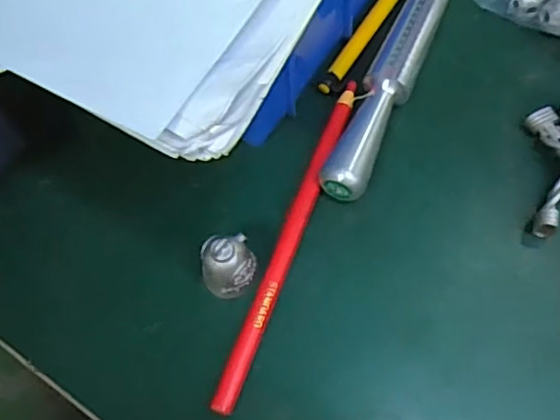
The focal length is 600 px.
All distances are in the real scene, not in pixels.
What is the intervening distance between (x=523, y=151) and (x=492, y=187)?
0.027m

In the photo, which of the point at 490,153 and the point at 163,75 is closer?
the point at 163,75

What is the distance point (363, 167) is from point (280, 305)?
0.073 m

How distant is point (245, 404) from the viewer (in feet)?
0.825

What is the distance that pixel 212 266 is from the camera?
24.8cm

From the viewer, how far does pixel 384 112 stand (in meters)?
0.284

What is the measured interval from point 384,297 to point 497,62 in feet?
0.467

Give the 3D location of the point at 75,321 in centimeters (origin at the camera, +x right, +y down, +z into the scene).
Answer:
(-9.4, 5.1, 27.8)

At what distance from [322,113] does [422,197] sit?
65mm

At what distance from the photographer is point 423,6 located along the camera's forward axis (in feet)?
0.988

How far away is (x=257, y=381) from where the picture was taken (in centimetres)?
25.5

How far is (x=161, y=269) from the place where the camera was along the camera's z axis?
0.941ft

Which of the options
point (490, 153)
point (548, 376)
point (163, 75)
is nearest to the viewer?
point (163, 75)

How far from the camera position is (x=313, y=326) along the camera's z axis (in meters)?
0.263

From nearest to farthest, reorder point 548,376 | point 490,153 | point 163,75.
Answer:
point 163,75
point 548,376
point 490,153

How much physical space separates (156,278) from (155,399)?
57 mm

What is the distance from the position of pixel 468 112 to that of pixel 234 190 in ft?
0.411

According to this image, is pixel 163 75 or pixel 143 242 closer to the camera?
pixel 163 75

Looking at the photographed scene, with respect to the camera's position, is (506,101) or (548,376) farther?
(506,101)

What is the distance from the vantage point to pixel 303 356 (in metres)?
0.259

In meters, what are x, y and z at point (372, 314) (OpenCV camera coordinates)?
(0.042, 0.047, 0.265)

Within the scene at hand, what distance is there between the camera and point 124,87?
19.4 centimetres

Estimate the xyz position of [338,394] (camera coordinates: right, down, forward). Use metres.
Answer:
(0.025, 0.079, 0.255)
